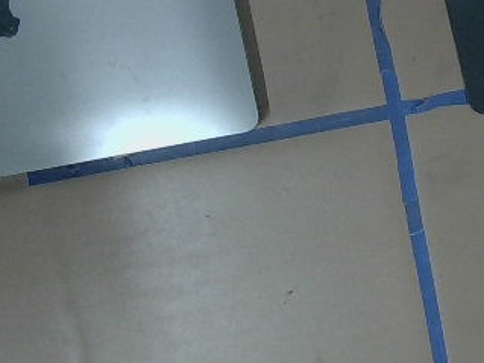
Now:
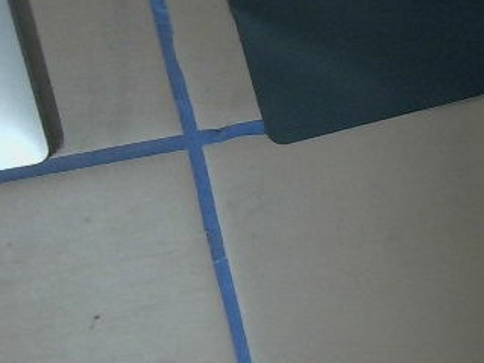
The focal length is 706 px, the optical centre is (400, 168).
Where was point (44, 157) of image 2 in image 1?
[252, 126]
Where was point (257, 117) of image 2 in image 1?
[460, 87]
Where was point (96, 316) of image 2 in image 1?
[289, 291]
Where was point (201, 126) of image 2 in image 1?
[404, 96]
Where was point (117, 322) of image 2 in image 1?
[310, 297]
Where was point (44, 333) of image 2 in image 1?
[236, 309]
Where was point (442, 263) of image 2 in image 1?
out of view
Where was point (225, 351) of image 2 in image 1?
[417, 328]
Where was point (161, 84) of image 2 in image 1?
[368, 54]
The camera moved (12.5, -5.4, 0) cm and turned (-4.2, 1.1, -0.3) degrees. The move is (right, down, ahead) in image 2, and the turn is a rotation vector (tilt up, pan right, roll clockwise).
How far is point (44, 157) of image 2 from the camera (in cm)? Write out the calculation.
In image 1: (252, 126)
Lens distortion: small
With the camera's turn undone = (252, 126) rotated by (4.2, -1.1, 0.3) degrees = (237, 73)
Disparity in x = 237 - 44 = 193 px
Pixels from centre = 237 - 400 = -163 px
Depth = (focal length * move right - pixels from centre * move ahead) / disparity = (706 * 12.5 - (-163) * 0) / 193 = (8825 - 0) / 193 = 8825 / 193 = 45.7 cm
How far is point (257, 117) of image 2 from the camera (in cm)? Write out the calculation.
In image 1: (460, 87)
Lens distortion: small
With the camera's turn undone = (460, 87) rotated by (4.2, -1.1, 0.3) degrees = (448, 34)
Disparity in x = 448 - 257 = 191 px
Pixels from centre = 448 - 400 = 48 px
Depth = (focal length * move right - pixels from centre * move ahead) / disparity = (706 * 12.5 - 48 * 0) / 191 = (8825 - 0) / 191 = 8825 / 191 = 46.2 cm
